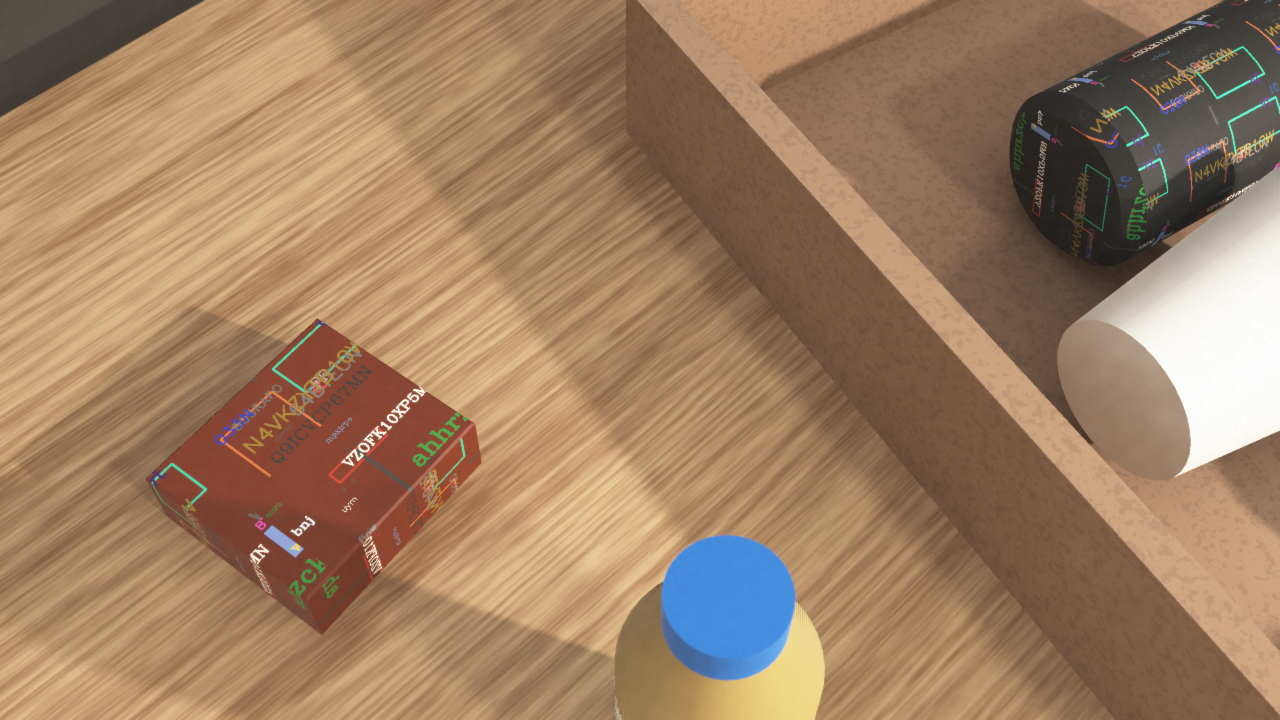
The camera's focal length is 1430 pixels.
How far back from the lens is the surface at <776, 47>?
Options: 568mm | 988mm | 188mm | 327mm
568mm
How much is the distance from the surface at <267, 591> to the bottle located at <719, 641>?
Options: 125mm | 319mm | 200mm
200mm
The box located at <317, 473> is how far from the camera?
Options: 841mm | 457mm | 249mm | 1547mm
457mm
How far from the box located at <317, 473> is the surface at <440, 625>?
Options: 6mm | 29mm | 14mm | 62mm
62mm
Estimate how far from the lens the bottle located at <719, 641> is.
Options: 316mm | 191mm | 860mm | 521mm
316mm
